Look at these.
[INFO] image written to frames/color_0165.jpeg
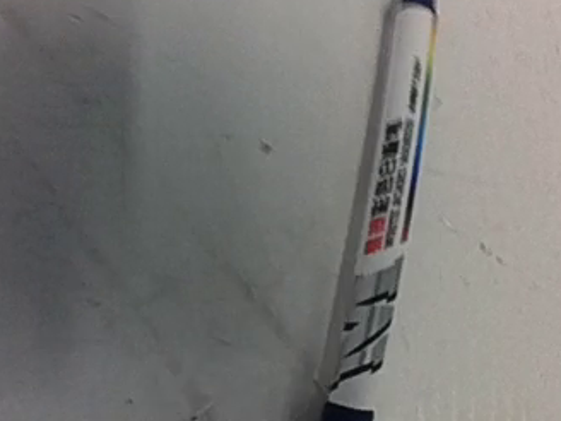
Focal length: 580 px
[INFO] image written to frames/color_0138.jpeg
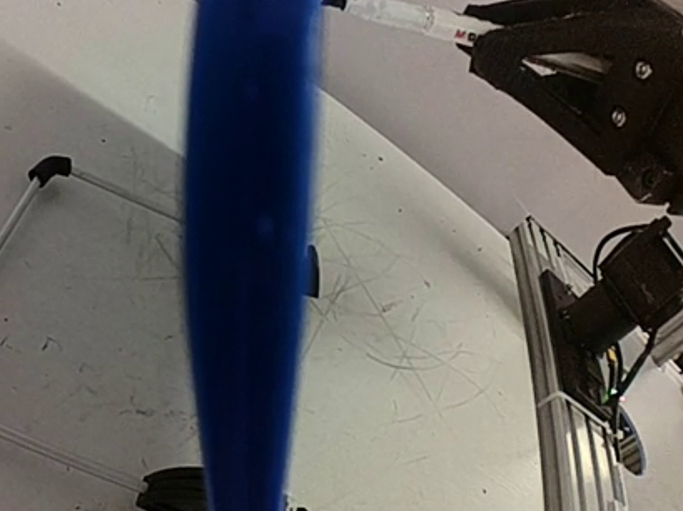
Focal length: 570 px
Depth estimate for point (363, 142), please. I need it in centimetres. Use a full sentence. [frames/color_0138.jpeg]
Seen from the camera, point (363, 142) lies at a depth of 58.3 centimeters.
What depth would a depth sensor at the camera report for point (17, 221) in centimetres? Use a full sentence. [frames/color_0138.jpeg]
The camera is separated from point (17, 221) by 24.3 centimeters.
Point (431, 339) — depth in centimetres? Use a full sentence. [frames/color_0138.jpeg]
As far as I can tell, point (431, 339) is 41.0 centimeters from the camera.
